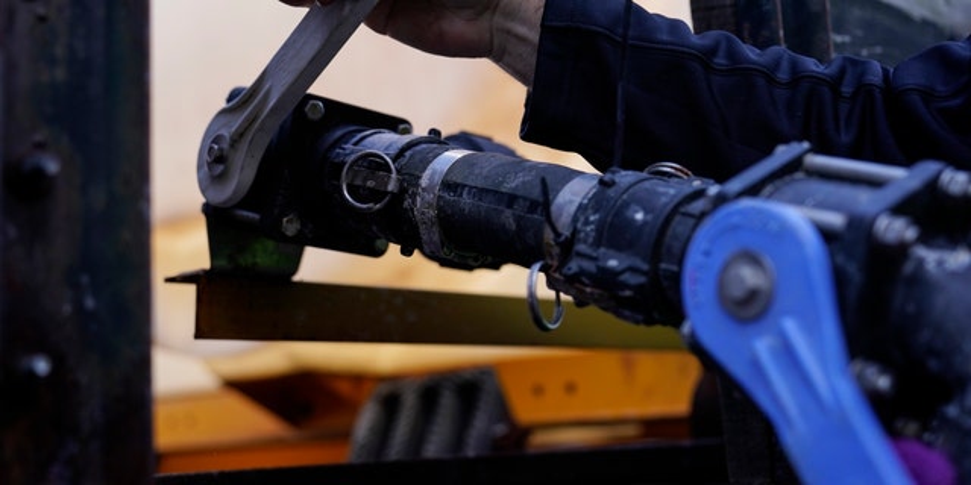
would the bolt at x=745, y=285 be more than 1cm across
Yes.
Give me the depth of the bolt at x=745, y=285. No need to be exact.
0.79m.
